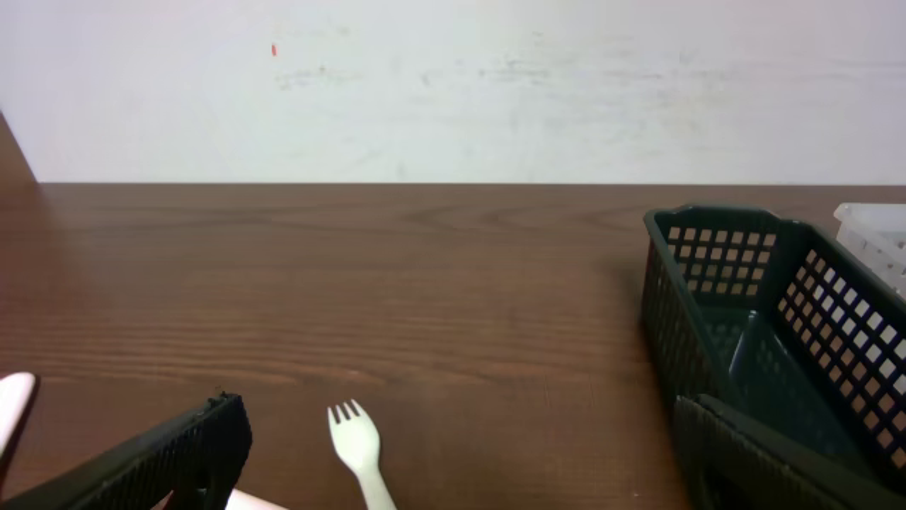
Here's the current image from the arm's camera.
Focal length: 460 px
If only the right half of the picture were kept, would the part of the white basket at (872, 221) be cropped out?
A) yes
B) no
B
To move the white basket at (872, 221) farther from the frame's centre, would a right or left pan of the camera help?
A) right
B) left
B
